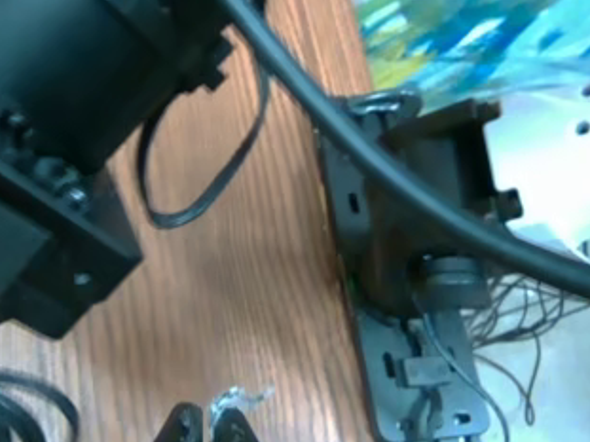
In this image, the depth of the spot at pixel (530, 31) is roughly 116 centimeters.
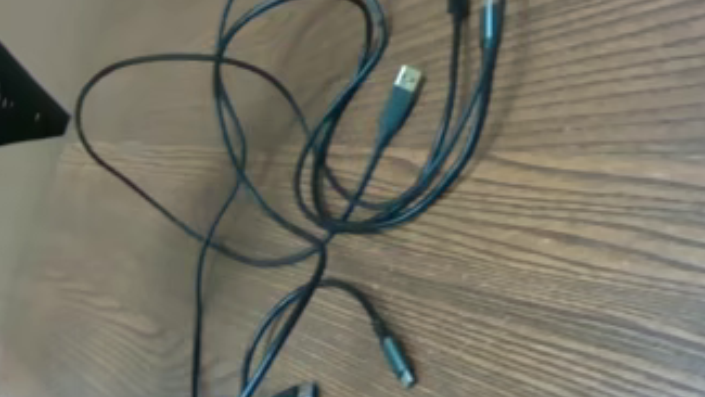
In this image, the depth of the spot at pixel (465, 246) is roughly 37 centimeters.
